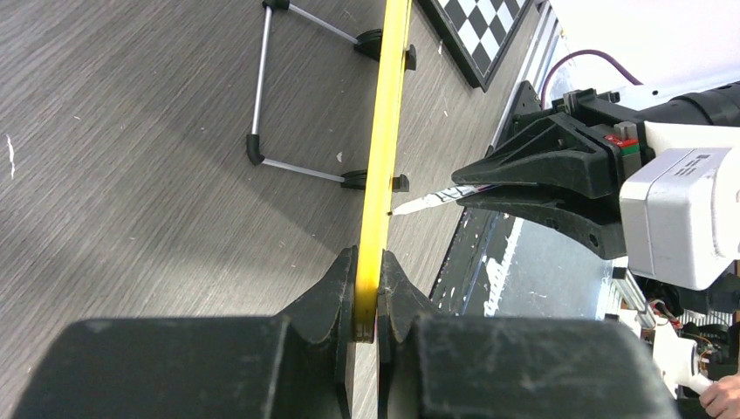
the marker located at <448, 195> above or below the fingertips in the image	above
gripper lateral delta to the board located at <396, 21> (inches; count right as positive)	0.4
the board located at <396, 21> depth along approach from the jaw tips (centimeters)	3.6
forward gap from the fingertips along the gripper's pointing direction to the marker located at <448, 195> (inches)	4.2
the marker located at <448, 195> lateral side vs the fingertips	right
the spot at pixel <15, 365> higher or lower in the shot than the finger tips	lower
